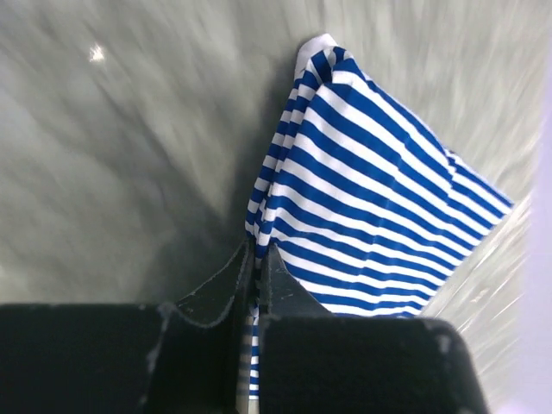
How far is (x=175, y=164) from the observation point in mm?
139

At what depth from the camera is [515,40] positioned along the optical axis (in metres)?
0.226

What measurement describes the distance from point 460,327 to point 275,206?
36.9 cm

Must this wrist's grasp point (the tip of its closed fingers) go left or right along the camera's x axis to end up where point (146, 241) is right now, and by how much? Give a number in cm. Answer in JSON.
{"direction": "left", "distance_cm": 5.0}

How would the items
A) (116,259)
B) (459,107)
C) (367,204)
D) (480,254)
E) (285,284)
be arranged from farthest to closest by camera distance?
(480,254) > (459,107) > (367,204) > (116,259) > (285,284)

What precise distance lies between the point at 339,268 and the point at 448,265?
0.430 feet

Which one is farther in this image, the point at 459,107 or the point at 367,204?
the point at 459,107

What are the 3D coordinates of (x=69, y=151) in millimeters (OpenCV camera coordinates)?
(-72, -20, 117)

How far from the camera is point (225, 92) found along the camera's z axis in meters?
0.138

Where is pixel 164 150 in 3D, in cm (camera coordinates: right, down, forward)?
(-4.4, -2.3, 13.5)

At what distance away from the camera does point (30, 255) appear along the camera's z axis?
0.125 metres

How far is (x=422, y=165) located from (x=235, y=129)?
4.42 inches

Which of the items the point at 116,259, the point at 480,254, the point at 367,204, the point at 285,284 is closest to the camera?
the point at 285,284

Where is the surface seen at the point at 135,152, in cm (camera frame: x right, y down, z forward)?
(-5.3, -2.2, 12.9)

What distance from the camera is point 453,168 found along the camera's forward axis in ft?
0.718

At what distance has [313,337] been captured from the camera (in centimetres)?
3.2

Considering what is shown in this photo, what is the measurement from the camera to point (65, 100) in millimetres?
111

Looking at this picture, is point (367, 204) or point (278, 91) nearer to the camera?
point (278, 91)

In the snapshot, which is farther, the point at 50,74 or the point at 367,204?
the point at 367,204

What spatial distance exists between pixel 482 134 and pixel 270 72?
193mm

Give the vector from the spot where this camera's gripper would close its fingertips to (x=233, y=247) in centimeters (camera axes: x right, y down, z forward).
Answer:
(-1.5, 0.2, 2.3)

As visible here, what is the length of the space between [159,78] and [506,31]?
22.5cm

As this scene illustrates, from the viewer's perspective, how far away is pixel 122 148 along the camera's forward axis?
0.415ft

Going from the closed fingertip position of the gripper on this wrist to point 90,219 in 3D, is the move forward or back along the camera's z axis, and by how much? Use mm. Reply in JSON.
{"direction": "back", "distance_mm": 19}

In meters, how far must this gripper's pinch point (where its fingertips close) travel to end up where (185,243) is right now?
0.037

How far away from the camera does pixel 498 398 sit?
0.717 metres
